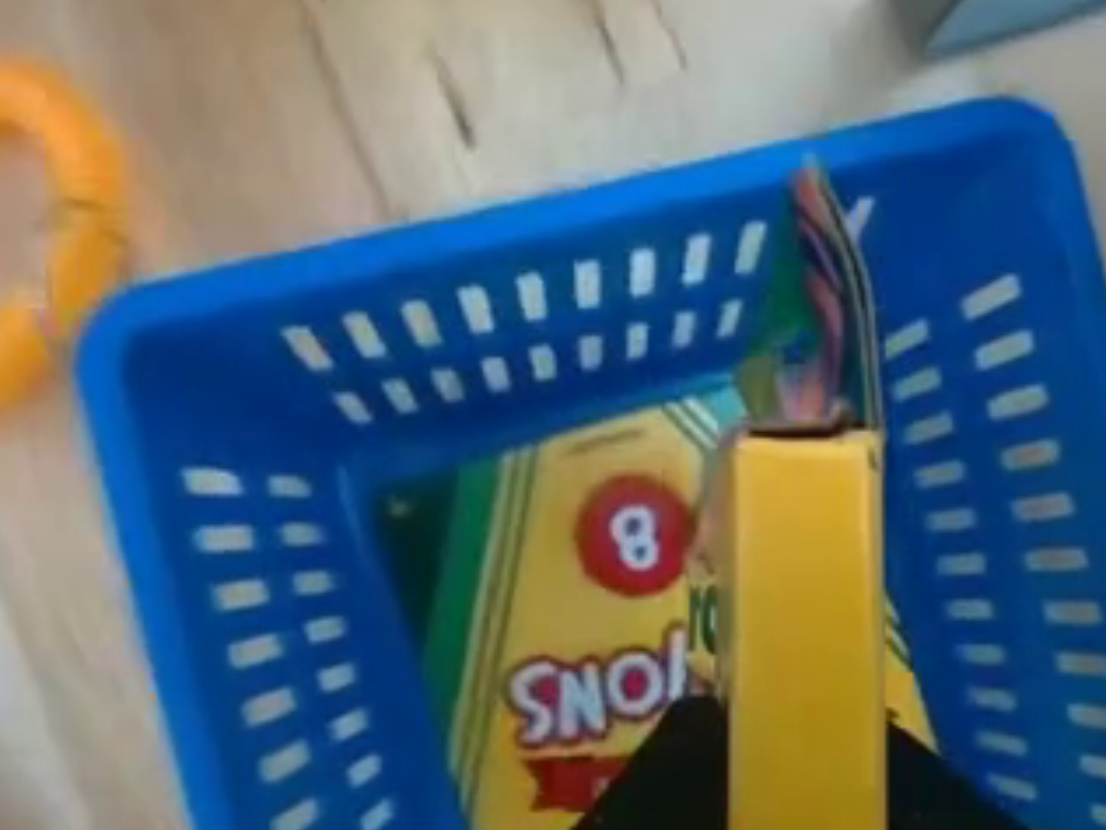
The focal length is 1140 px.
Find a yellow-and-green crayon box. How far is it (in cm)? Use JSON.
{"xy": [806, 583], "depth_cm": 7.3}
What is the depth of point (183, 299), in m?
0.121
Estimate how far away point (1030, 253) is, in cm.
13.3
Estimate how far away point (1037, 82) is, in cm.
19.0
